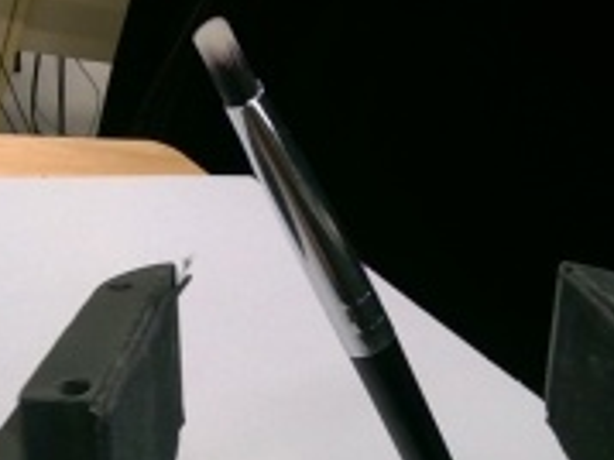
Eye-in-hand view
<question>Estimate the real-world distance between the thin black brush near 334,279 and the point at 399,252.
1: 78 centimetres
2: 182 centimetres
3: 119 centimetres</question>
<answer>3: 119 centimetres</answer>
<question>How far does the camera sit from the point at 204,197?
1: 115 centimetres
2: 55 centimetres
3: 26 centimetres</question>
<answer>2: 55 centimetres</answer>
<question>Quick one: the point at 399,252 nearer the lens than the thin black brush near 334,279?
1: No
2: Yes</question>
<answer>1: No</answer>
